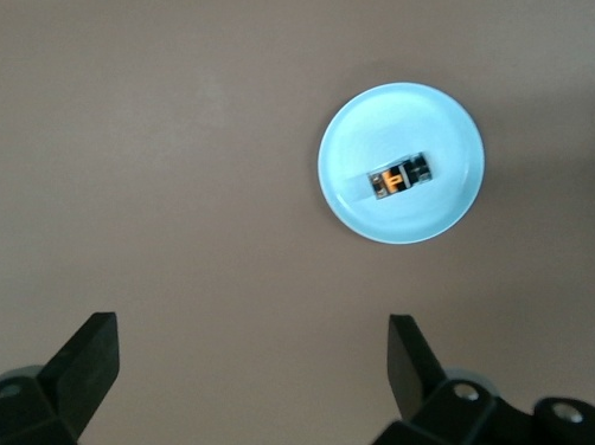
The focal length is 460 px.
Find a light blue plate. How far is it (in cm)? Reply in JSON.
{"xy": [392, 122], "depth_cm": 53.3}
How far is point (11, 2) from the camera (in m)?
0.579
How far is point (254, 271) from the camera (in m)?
0.577
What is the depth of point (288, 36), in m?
0.544
